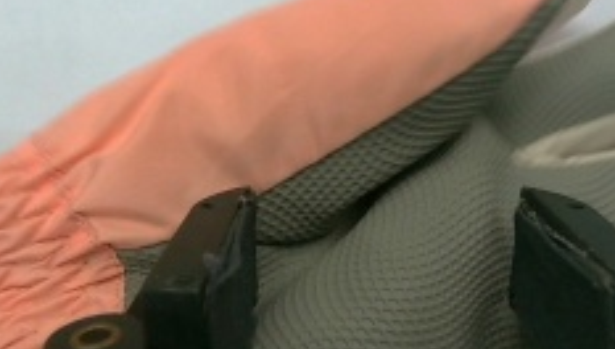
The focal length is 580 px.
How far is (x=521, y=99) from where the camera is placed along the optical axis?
13.0 centimetres

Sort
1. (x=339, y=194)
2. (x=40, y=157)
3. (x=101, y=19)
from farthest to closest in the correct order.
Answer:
(x=101, y=19) → (x=40, y=157) → (x=339, y=194)

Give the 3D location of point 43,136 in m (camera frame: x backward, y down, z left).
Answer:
(-0.150, -0.010, 0.067)

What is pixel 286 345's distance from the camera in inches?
3.51

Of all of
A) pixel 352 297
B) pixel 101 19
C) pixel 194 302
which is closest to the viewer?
pixel 194 302

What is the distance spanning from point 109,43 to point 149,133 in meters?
0.067

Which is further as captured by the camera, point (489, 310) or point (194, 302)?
point (489, 310)

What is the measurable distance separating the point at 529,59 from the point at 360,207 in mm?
59

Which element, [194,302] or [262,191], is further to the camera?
[262,191]

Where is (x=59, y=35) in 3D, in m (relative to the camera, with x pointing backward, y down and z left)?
(-0.187, -0.044, 0.078)

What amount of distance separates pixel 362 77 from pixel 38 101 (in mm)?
109

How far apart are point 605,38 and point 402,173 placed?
0.064m

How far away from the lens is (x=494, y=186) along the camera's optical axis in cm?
10.7

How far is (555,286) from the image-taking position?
0.079 metres

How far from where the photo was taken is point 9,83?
0.592 feet

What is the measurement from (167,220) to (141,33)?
0.275 ft

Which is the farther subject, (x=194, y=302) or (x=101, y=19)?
(x=101, y=19)

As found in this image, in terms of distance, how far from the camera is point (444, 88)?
4.68 inches

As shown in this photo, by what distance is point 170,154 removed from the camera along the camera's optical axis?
127 mm

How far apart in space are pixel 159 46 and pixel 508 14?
107 millimetres

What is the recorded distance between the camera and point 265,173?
121 mm

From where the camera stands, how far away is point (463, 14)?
0.118 meters

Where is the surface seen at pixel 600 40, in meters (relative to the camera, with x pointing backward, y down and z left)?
(-0.137, -0.032, -0.072)
